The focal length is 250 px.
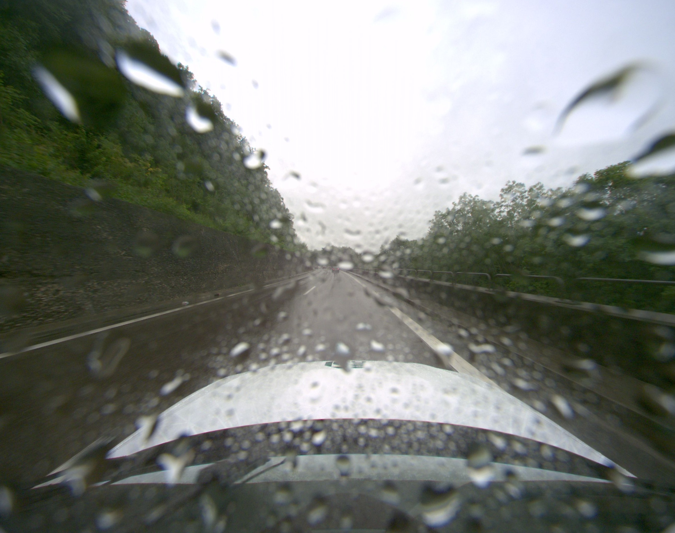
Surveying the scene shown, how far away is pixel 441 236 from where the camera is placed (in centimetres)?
2699

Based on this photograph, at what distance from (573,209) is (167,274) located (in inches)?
888

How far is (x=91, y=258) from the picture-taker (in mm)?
8063

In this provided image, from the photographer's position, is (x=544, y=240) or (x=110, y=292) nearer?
(x=110, y=292)

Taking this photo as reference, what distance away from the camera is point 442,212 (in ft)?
103

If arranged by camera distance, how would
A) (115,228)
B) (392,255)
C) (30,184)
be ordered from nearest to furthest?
(30,184) < (115,228) < (392,255)

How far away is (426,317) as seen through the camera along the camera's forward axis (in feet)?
23.7

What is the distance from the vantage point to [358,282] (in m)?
24.6

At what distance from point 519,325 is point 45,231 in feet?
39.4

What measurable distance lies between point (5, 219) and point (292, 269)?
35747 millimetres

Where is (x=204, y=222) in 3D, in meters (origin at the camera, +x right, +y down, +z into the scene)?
(-9.32, -2.86, 17.09)

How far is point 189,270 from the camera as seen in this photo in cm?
1304

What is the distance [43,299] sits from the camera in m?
6.56

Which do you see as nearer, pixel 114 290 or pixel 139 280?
pixel 114 290

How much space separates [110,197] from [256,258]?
15.3 m

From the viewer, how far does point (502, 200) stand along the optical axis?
24.1m

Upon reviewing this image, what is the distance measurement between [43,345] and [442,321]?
28.9ft

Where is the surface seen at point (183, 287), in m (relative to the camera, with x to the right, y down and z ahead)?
(-7.74, 1.07, 12.37)

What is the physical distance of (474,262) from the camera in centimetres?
3293

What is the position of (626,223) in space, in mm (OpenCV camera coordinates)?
(13813, -1996, 12249)

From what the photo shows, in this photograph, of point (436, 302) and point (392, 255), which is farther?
point (392, 255)

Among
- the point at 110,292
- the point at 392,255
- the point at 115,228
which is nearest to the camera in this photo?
the point at 110,292

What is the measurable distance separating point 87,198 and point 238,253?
11859 mm
